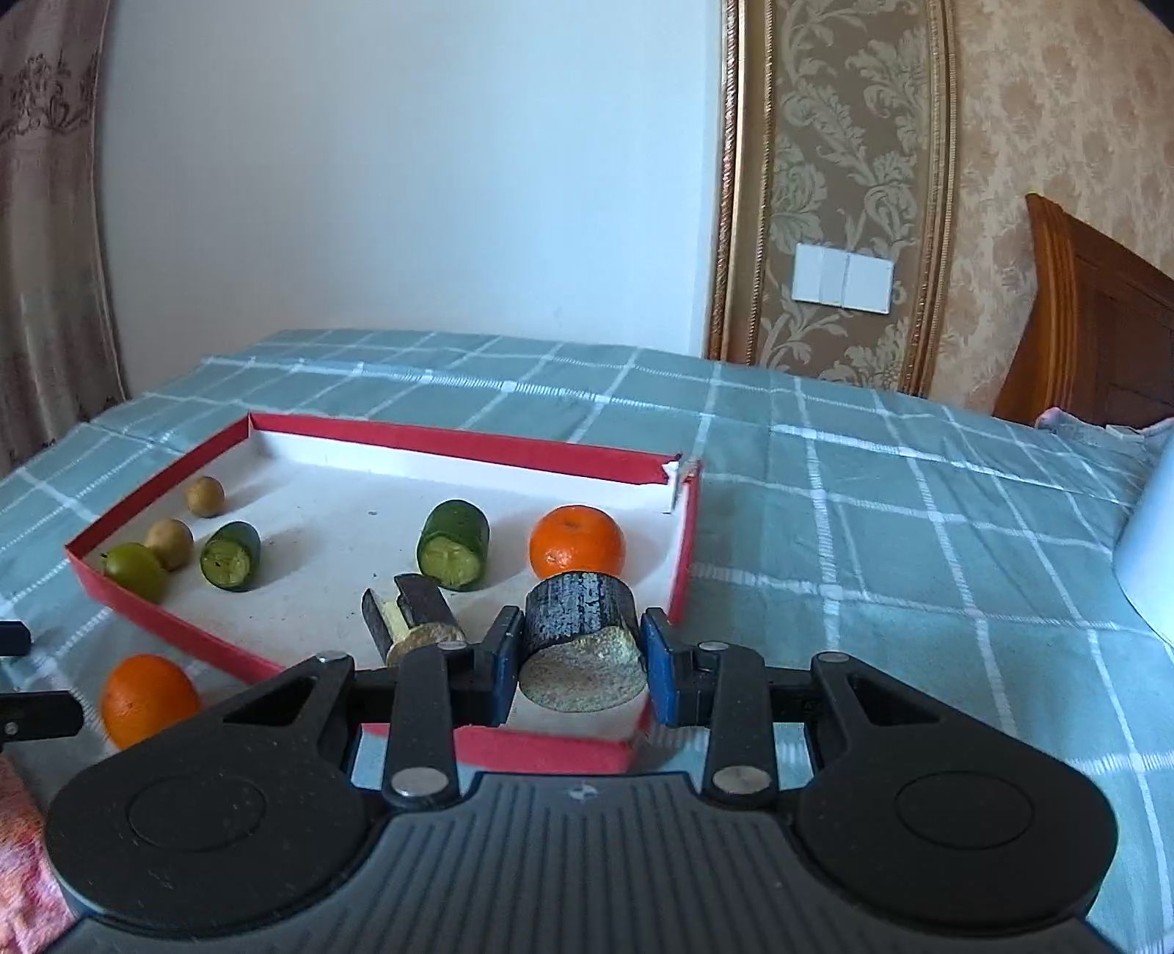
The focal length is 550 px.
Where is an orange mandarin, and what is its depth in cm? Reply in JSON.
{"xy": [577, 541], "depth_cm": 23.6}
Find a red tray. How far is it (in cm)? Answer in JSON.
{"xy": [470, 450], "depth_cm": 32.2}
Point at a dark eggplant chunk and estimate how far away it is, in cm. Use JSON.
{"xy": [580, 639], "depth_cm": 11.8}
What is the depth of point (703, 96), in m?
0.674
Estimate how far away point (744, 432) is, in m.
0.423
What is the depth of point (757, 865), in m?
0.042
